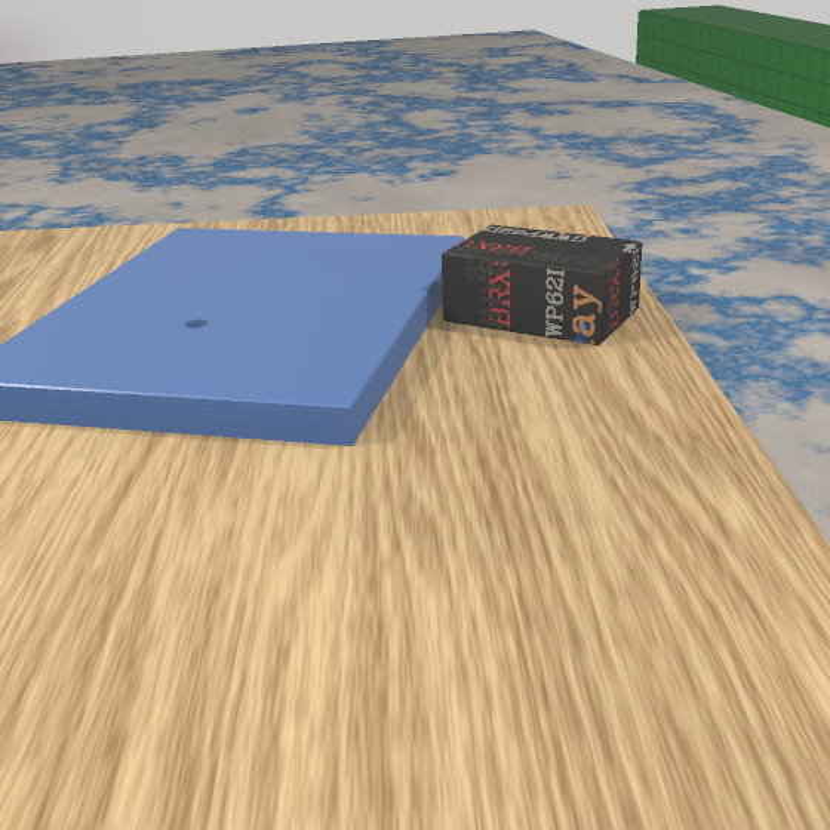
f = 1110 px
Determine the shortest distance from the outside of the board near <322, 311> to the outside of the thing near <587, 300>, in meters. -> 0.005 m
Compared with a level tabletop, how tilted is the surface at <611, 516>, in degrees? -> 0 deg
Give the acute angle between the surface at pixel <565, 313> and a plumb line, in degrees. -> 0 deg
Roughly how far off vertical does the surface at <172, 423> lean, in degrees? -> 0 deg
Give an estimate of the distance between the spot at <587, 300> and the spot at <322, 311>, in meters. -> 0.085 m
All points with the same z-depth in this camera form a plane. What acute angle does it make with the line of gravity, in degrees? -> 25 deg
